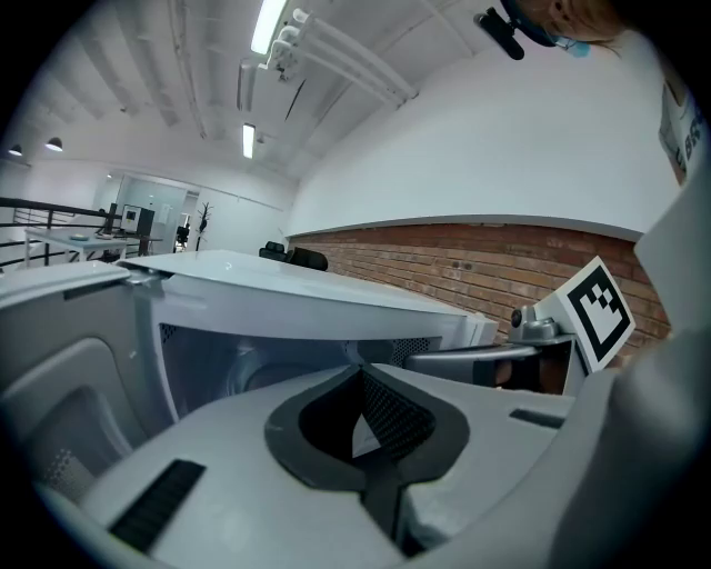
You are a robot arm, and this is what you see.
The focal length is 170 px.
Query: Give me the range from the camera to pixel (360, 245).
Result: 1573mm
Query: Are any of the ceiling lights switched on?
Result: Yes, they are on.
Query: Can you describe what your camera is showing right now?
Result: A gripper is in front of an open white microwave in a bright room with a white beamed ceiling, a partly brick wall, and a person partly visible at the upper right.
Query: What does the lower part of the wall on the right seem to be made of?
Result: It seems to be made of brick.
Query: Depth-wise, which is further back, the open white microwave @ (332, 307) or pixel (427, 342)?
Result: pixel (427, 342)
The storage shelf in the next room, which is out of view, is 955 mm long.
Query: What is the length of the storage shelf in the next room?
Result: The storage shelf in the next room is 955 mm long.
